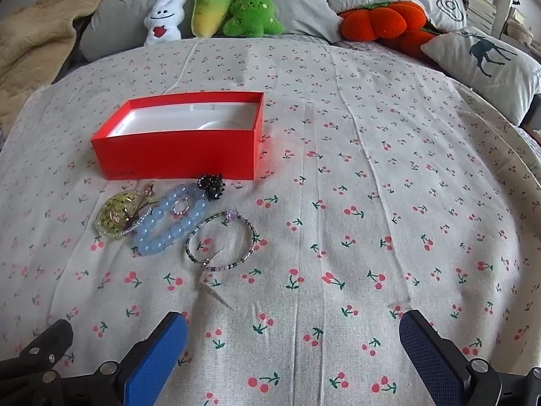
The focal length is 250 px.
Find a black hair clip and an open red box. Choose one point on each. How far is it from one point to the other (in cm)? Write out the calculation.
Black hair clip: at (212, 187), depth ≈ 21.4 cm
Open red box: at (179, 153), depth ≈ 20.8 cm
Difference in the image plane ≈ 4.8 cm
Depth difference = 21.4 - 20.8 = 0.6 cm
Distance = sqrt(difference in the image plane^2 + depth difference^2) = sqrt(4.8^2 + 0.6^2) = 4.8 cm
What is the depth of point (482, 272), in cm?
19.0
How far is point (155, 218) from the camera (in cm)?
20.3
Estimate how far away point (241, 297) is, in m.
0.162
